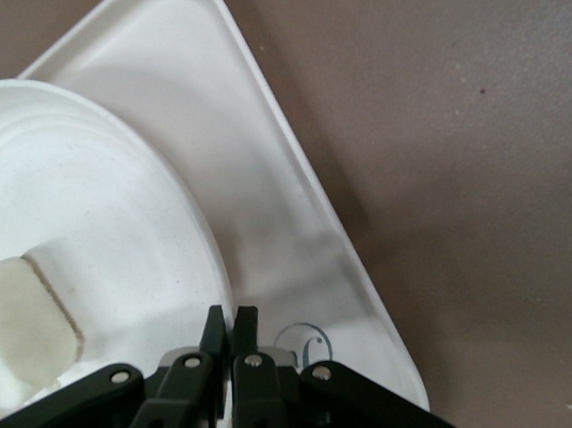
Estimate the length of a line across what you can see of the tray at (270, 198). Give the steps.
Physical span ~ 19.6 cm
Edge pixels: (94, 8), (412, 361)
Apparent span = sqrt((412 - 94)**2 + (361 - 8)**2) = 475 px
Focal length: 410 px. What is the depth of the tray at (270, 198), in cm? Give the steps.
Distance = focal length * physical span / apparent span = 410 * 19.6 / 475 = 16.9 cm
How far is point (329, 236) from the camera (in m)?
0.163
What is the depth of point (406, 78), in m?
0.147
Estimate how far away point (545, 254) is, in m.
0.138
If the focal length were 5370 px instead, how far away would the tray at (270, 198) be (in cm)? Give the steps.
Distance = focal length * physical span / apparent span = 5370 * 19.6 / 475 = 221.6 cm
